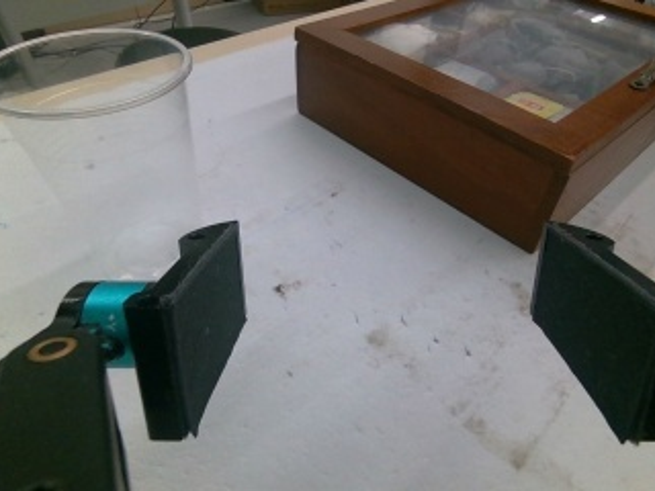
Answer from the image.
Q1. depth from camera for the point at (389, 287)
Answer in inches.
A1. about 8.3 inches

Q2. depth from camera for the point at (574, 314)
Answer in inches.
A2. about 3.6 inches

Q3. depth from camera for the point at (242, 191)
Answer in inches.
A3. about 10.3 inches

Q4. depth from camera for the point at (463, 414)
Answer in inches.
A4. about 6.6 inches

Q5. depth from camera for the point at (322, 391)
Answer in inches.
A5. about 6.9 inches

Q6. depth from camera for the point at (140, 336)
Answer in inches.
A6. about 2.9 inches

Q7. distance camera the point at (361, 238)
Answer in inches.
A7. about 9.3 inches

